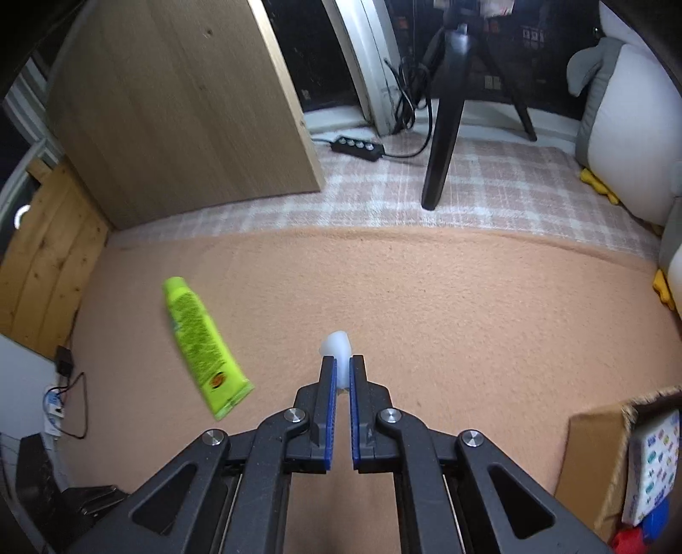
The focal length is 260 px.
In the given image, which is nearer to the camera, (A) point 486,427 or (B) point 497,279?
(A) point 486,427

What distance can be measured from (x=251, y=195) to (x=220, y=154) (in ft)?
0.24

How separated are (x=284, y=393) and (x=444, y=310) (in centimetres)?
13.4

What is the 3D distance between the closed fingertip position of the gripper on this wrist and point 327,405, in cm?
5.0

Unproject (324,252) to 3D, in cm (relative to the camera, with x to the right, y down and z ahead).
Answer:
(-1.6, -3.6, 23.2)

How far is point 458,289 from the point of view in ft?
0.59

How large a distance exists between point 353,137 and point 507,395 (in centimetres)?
33.1

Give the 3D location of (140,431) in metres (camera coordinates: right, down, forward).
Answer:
(-0.238, 0.164, 0.209)

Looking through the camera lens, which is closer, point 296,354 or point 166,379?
point 296,354

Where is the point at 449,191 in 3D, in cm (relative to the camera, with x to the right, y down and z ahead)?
(10.4, -9.9, 22.5)

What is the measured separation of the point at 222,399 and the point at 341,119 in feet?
1.22

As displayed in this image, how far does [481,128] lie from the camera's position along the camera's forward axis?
0.831 feet

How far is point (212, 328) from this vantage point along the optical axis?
0.700 ft

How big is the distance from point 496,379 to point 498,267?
86mm

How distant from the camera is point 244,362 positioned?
208mm

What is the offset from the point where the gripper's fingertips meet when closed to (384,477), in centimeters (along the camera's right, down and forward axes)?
(2.7, 8.4, 1.1)

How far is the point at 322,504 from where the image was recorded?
14.0 cm

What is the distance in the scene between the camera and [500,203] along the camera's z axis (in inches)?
8.03

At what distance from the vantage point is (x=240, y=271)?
0.836 feet

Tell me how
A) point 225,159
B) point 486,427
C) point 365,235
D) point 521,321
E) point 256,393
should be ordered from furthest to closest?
point 225,159 > point 365,235 > point 256,393 > point 521,321 > point 486,427

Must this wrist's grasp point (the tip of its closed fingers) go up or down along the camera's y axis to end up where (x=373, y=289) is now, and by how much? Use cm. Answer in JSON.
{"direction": "up", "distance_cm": 3.9}

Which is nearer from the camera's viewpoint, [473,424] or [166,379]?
[473,424]

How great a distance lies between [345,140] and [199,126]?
0.618 ft

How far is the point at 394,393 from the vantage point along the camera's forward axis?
164 millimetres

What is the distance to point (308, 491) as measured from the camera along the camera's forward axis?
0.15m

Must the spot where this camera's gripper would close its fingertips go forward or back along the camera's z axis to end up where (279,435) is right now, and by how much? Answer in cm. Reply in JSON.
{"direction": "back", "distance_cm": 6.6}

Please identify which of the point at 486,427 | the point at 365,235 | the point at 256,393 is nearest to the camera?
the point at 486,427
